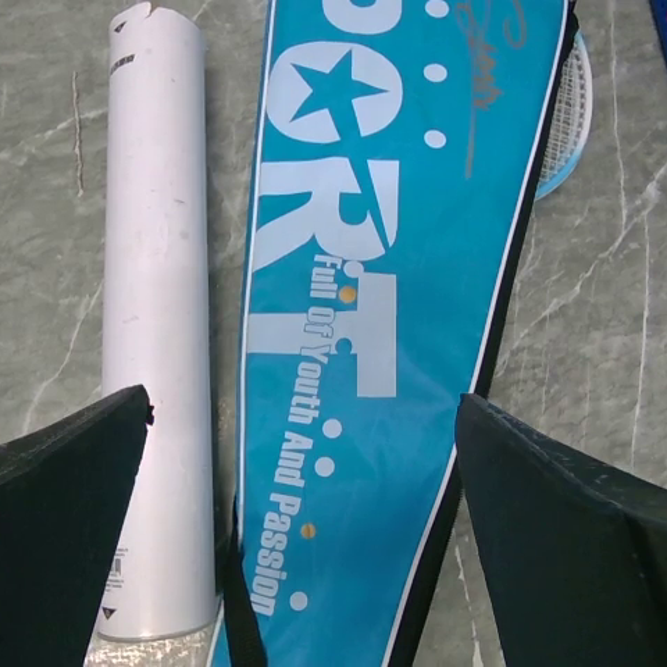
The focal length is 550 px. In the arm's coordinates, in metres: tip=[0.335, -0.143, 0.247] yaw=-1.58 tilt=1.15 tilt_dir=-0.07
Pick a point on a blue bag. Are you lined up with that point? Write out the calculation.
Blue bag: pixel (405, 111)
Where the gripper would land if lowered vertically: (271, 448)
Gap right in the picture ≈ 0.089 m
Gap up in the picture ≈ 0.243 m
Picture right, in the arm's axes = (cos(yaw), sin(yaw)) = (cos(-1.58), sin(-1.58)) = (-0.009, -1.000)
Picture up, in the arm's axes = (-sin(yaw), cos(yaw)) = (1.000, -0.009)
Move = gap right × picture right + gap up × picture up = 0.089 × (-0.009, -1.000) + 0.243 × (1.000, -0.009) = (0.242, -0.091) m
New position = tip + move = (0.335, -0.143) + (0.242, -0.091) = (0.577, -0.234) m
Distance to move = √(0.242² + (-0.091)²) = 0.259 m
Lined up (within 0.02 m)? 0.259 ≥ 0.02, so no
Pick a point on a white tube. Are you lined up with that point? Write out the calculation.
White tube: pixel (161, 584)
Where the gripper would land if lowered vertically: (271, 448)
Gap right in the picture ≈ -0.057 m
Gap up in the picture ≈ -0.076 m
Picture right, in the arm's axes = (cos(yaw), sin(yaw)) = (cos(-1.58), sin(-1.58)) = (-0.009, -1.000)
Picture up, in the arm's axes = (-sin(yaw), cos(yaw)) = (1.000, -0.009)
Move = gap right × picture right + gap up × picture up = -0.057 × (-0.009, -1.000) + (-0.076) × (1.000, -0.009) = (-0.075, 0.058) m
New position = tip + move = (0.335, -0.143) + (-0.075, 0.058) = (0.260, -0.085) m
Distance to move = √((-0.075)² + 0.058²) = 0.095 m
Lined up (within 0.02 m)? 0.095 ≥ 0.02, so no
